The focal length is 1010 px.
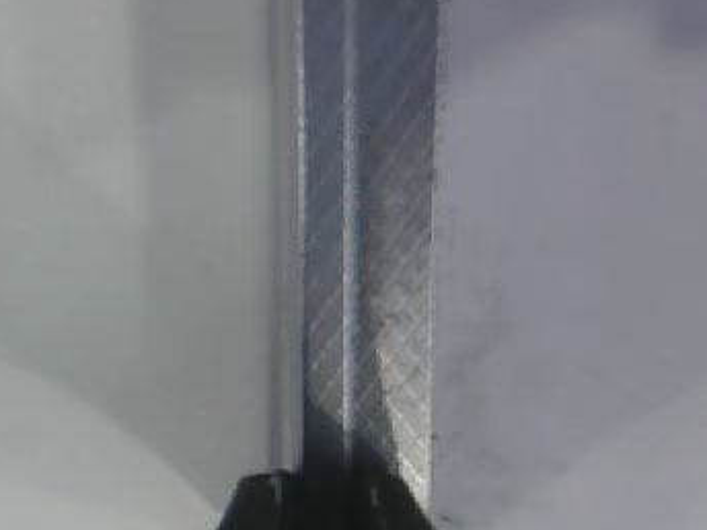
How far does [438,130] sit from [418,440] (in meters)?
0.036

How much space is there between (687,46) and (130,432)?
78 millimetres

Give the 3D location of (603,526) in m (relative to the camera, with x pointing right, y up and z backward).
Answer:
(0.032, -0.033, -0.130)

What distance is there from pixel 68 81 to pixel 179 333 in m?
0.031

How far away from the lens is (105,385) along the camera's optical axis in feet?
0.389

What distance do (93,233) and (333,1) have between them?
3.7cm

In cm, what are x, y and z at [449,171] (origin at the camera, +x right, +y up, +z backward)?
(1.1, 1.0, -11.3)

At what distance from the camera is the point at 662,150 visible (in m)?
0.119

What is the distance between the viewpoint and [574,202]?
0.118 meters

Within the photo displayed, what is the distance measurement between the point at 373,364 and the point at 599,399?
3.0 cm

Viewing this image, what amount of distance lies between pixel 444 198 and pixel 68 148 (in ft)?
0.138

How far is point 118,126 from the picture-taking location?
112 mm

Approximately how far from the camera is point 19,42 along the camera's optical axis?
10.8 cm

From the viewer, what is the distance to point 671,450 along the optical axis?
0.423 ft

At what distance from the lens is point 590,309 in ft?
0.398

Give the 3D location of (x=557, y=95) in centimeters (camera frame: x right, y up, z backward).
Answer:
(2.3, 1.9, -11.4)

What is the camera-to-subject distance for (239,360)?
119mm

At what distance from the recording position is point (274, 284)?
0.115 metres
